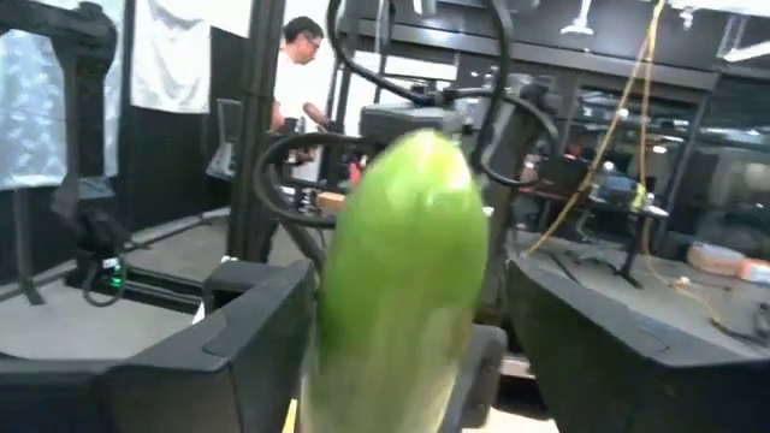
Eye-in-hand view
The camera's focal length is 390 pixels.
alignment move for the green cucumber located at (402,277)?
Left by 0.2 in and up by 0.5 in
